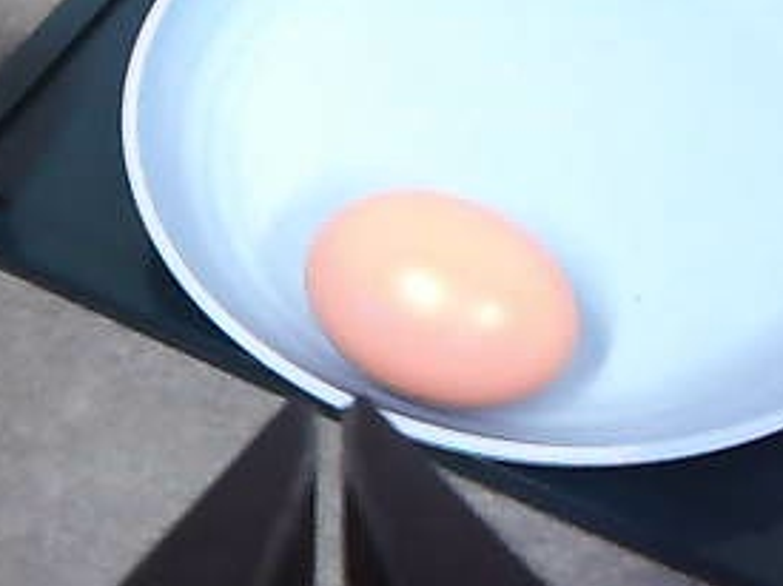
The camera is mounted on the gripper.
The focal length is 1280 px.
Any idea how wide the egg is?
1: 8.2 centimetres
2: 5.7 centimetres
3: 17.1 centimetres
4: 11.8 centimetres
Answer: 2: 5.7 centimetres
